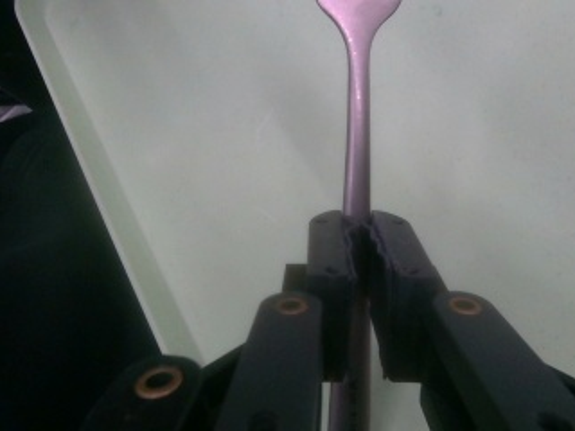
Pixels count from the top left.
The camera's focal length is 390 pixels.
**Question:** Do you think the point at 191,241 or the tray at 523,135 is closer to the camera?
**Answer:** the tray at 523,135

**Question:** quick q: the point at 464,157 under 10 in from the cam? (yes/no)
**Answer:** yes

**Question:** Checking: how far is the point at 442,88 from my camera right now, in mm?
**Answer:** about 155 mm

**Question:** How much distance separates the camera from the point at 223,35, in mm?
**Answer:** about 205 mm

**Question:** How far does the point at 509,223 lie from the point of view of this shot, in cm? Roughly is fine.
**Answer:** about 13 cm

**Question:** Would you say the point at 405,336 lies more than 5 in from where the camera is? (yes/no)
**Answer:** no

